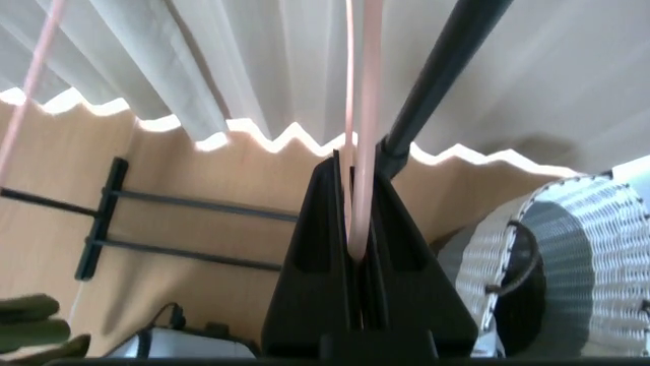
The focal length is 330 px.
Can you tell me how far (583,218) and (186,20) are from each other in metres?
1.010

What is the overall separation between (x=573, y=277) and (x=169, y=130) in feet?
4.213

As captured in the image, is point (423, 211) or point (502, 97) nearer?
point (502, 97)

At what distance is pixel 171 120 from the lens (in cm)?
113.8

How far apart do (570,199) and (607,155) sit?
0.361 meters

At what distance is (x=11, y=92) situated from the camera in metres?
0.974

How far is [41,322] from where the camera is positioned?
546 millimetres

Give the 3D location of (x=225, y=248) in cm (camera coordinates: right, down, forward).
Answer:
(-31.7, 20.6, 104.6)

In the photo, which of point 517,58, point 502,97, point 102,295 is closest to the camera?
point 517,58

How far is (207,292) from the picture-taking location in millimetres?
1004

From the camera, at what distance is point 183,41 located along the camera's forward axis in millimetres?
730

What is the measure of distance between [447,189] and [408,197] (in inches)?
5.56

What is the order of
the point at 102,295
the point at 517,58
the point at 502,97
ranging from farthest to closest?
the point at 102,295 → the point at 502,97 → the point at 517,58

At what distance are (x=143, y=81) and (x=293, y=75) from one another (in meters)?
0.448

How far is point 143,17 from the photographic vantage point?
2.076 ft

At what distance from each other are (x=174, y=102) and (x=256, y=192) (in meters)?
0.378

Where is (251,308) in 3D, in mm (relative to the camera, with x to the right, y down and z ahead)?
(-225, 378, 993)

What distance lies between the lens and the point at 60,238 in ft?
3.405

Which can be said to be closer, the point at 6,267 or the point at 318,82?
the point at 318,82

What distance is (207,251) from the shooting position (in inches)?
41.00

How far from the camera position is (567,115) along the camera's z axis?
80.6cm

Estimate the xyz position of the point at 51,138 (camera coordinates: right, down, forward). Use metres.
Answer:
(-0.956, -0.157, 1.125)

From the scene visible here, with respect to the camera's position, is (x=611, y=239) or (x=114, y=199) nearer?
(x=611, y=239)
